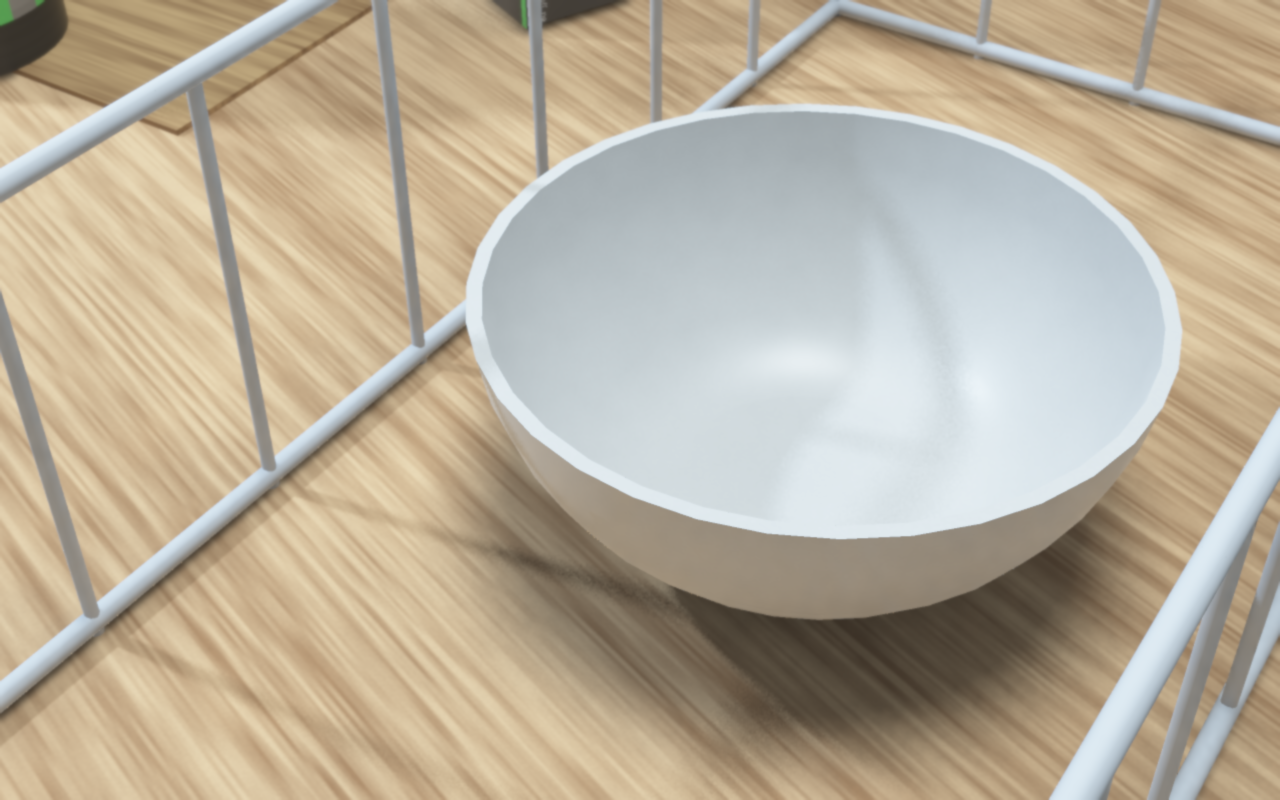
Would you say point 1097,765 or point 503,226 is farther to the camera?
point 503,226

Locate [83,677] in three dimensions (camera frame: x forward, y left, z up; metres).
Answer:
(0.329, 0.106, -0.053)

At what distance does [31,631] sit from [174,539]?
32mm

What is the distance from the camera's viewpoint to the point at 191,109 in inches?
12.13

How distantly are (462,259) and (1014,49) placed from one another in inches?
7.09

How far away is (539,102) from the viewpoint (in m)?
0.402

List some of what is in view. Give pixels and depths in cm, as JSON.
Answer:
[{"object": "bowl", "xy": [820, 353], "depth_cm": 39.1}]

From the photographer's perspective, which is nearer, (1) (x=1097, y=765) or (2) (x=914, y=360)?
(1) (x=1097, y=765)

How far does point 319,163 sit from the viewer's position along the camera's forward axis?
1.526ft

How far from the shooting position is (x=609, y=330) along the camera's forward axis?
1.236 ft

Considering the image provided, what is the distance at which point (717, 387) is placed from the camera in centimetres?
38.5

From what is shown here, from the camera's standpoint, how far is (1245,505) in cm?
21.7

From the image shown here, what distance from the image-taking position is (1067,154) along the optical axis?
467 mm

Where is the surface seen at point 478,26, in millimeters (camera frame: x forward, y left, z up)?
(522, 49, 113)

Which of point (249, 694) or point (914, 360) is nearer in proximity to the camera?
point (249, 694)

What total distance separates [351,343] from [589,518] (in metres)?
0.121

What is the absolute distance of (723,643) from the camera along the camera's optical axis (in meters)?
0.335

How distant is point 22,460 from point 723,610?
0.158 metres
